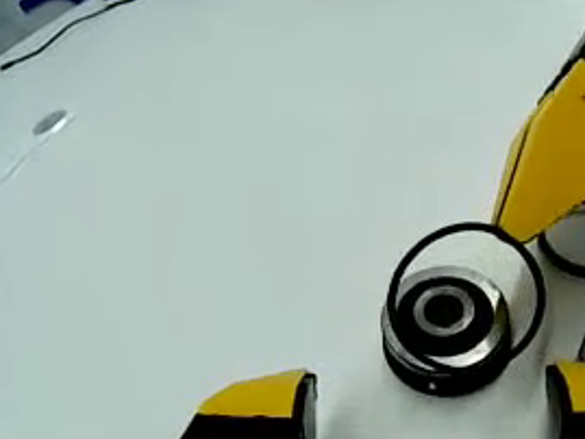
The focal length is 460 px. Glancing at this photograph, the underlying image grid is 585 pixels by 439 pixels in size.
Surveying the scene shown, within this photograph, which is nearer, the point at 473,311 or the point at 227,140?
the point at 473,311

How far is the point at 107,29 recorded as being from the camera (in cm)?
61.0

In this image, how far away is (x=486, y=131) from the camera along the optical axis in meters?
0.227

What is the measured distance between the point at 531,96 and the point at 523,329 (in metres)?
0.160

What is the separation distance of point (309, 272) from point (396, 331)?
6.0 centimetres

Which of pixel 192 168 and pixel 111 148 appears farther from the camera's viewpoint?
pixel 111 148

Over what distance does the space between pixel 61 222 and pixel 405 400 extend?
0.234 m

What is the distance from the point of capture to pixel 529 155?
0.336 feet

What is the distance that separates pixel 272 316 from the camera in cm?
18.4

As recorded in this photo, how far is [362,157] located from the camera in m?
0.239

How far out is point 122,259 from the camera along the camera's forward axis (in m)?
0.233

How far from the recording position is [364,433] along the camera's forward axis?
0.455 ft

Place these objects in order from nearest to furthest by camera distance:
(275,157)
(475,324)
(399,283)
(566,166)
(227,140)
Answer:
1. (566,166)
2. (475,324)
3. (399,283)
4. (275,157)
5. (227,140)

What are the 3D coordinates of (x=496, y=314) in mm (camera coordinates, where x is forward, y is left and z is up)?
(135, -63, -32)

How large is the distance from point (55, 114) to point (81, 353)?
308 millimetres

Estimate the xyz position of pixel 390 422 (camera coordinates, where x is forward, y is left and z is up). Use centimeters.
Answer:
(13.9, -2.8, -6.7)

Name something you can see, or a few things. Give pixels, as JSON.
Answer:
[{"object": "thin black rubber ring", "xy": [420, 255]}]

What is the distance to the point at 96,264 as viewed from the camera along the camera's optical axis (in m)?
0.236
